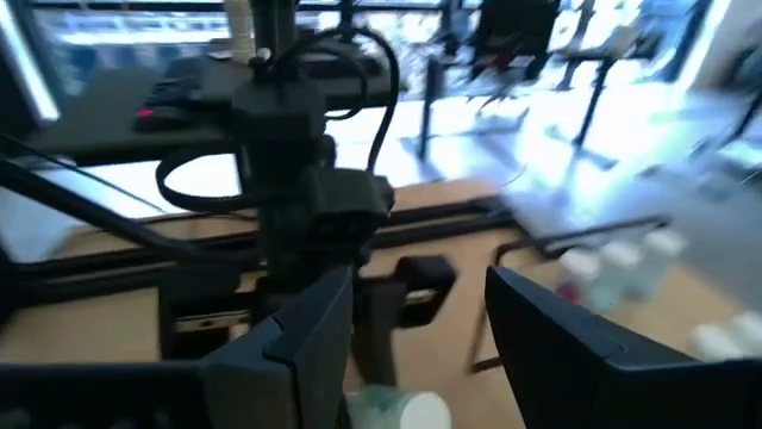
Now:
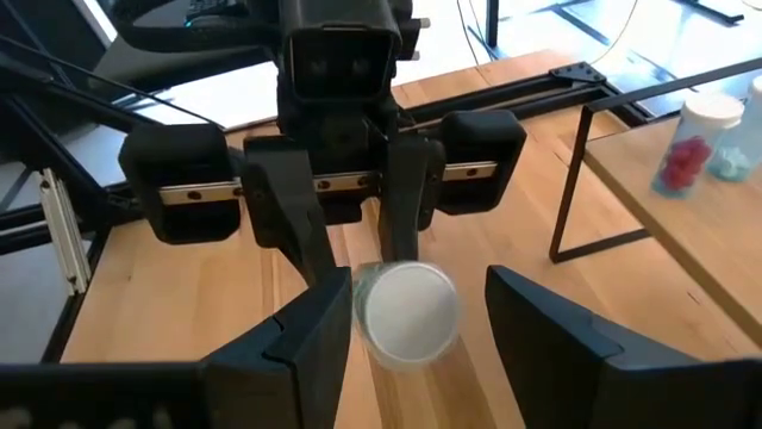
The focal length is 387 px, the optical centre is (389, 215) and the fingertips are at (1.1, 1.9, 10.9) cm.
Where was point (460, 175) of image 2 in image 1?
[411, 301]
